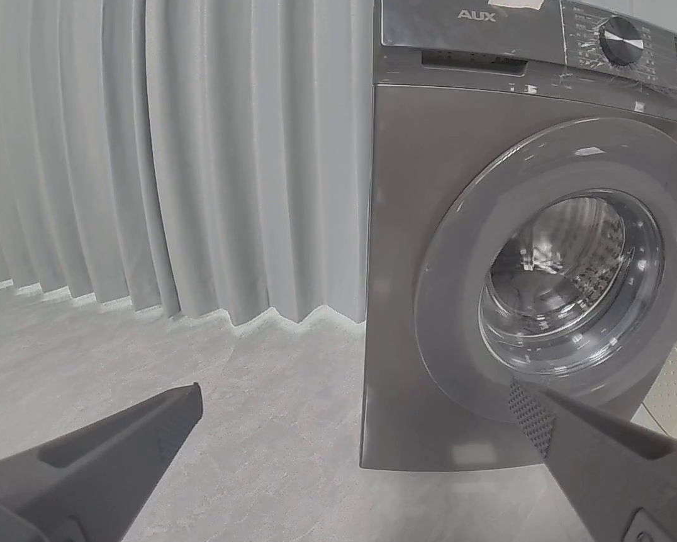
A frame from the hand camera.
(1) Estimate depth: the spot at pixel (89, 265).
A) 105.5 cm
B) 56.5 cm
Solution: A
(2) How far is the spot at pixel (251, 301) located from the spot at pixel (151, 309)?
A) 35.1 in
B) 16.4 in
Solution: B
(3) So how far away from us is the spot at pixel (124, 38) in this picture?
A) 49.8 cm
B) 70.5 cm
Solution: B
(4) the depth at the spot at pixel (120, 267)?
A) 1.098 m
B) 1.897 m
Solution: A
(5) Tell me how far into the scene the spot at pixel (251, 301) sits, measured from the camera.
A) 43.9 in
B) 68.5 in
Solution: A
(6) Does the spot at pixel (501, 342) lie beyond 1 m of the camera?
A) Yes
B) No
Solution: B
